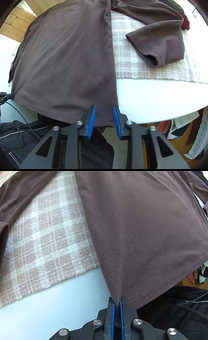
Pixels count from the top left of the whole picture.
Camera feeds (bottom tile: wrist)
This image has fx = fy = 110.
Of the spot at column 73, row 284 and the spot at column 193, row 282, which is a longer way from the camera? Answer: The spot at column 193, row 282.
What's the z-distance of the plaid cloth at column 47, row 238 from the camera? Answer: Roughly 5.9 inches.
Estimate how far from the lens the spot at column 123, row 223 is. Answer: Roughly 6.0 inches.
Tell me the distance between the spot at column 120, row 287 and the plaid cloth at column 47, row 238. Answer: Roughly 4.9 inches.
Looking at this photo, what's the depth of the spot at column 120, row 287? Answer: Roughly 4.9 inches.
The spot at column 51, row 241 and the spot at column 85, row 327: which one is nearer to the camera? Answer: The spot at column 85, row 327.
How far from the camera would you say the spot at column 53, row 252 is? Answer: Roughly 5.8 inches.
